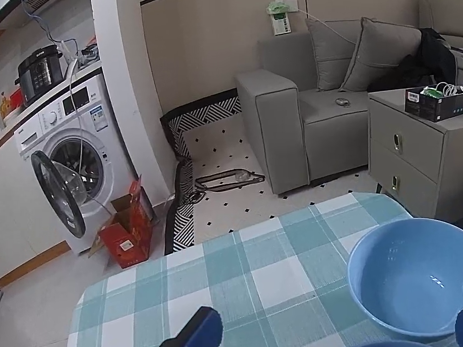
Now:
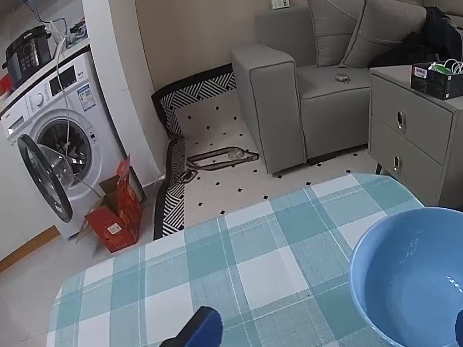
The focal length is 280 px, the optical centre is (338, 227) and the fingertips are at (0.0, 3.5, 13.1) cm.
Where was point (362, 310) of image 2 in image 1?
[361, 306]
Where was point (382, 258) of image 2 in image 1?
[374, 261]
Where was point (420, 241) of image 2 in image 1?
[404, 245]
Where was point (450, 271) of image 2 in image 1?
[434, 271]
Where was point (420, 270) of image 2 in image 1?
[409, 271]
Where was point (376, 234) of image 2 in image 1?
[368, 241]
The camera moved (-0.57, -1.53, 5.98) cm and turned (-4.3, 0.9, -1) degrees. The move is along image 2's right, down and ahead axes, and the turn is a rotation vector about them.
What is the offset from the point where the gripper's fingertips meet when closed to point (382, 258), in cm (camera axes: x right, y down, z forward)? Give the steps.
Match in image 1: (374, 261)
Lens distortion: small
Without the rotation = (374, 261) rotated by (4.3, -0.9, 1) degrees = (369, 240)
Disparity in y = 240 - 258 = -18 px
Pixels from centre = 240 - 227 = 13 px
Depth = (focal length * move down - pixels from centre * move ahead) / disparity = (280 * (-1.53) - 13 * 5.98) / (-18) = (-428.4 - 77.74) / (-18) = -506.14 / (-18) = 28.1 cm
Right of the camera = (x - centre x) * depth / focal length = (382 - 338) * 28.1 / 280 = 4.4 cm
Down from the camera = (y - centre y) * depth / focal length = (258 - 227) * 28.1 / 280 = 3.1 cm
From the fingertips = (right, down, depth) - fingertips = (4.4, 3.1, 28.1) - (0.0, 3.5, 13.1) = (4.4, -0.4, 15.0) cm
Between the fingers? no
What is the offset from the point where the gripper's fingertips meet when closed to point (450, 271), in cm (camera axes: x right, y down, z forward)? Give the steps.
Match in image 1: (434, 271)
Lens distortion: too large to triangulate
Depth by eye ~ 29.9 cm
Right of the camera ~ 12.7 cm
Down from the camera ~ 5.0 cm
From the fingertips = (right, down, depth) - fingertips = (12.7, 5.0, 29.9) - (0.0, 3.5, 13.1) = (12.7, 1.5, 16.8) cm
Between the fingers? no
